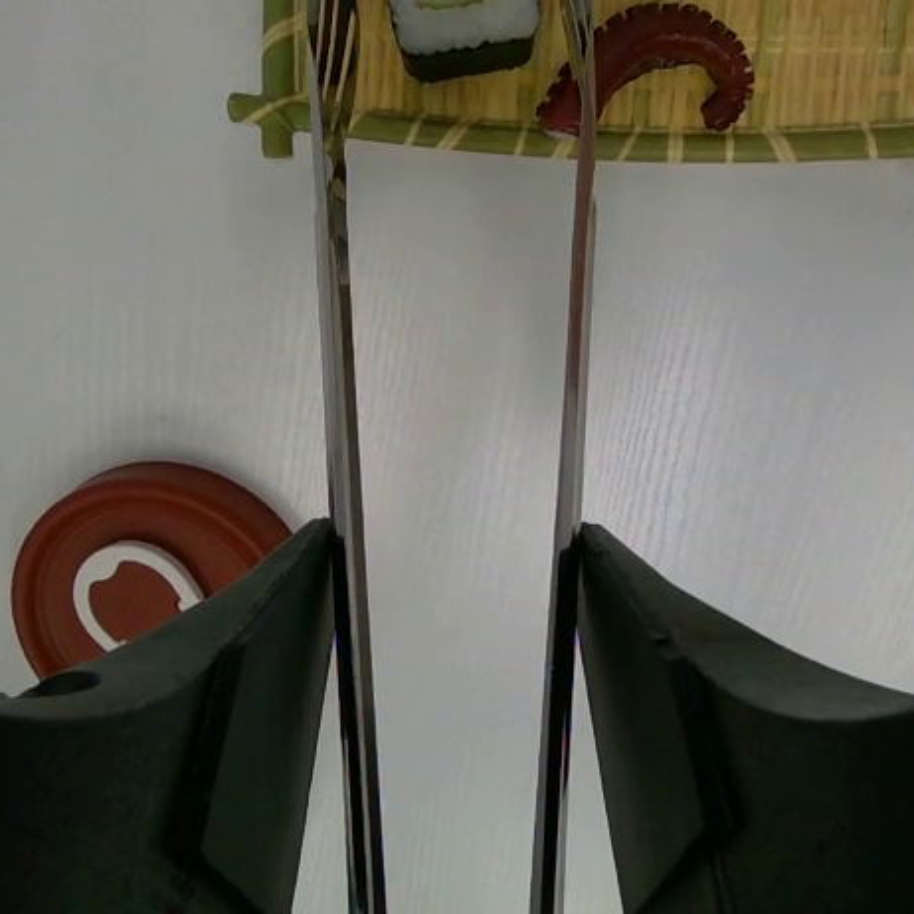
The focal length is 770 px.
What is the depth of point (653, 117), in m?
0.230
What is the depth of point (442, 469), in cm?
27.3
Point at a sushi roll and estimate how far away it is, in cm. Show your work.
Position in the image: (463, 18)
Edge pixels: (394, 23), (537, 23)
Apparent span = 537 − 394 = 143 px
Actual span ≈ 3.9 cm
Depth = focal length × actual span / apparent span = 770 × 3.9 / 143 = 21.0 cm
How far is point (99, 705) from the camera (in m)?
0.065
